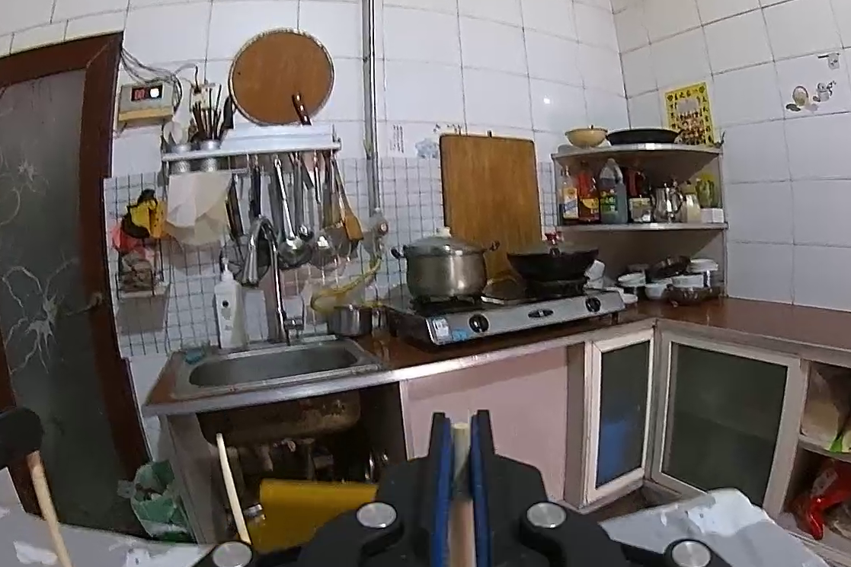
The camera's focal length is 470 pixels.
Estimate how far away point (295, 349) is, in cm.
133.2
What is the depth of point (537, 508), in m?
0.080
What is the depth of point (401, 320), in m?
1.378
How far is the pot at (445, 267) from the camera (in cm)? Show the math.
Actual size: about 21.6 cm
Edge pixels: (429, 300), (449, 230)
Apparent size = sqrt((449 - 429)^2 + (300 - 230)^2) = 73 px
Distance from the camera = focal length * actual size / apparent size = 470 * 21.6 / 73 = 139.1 cm
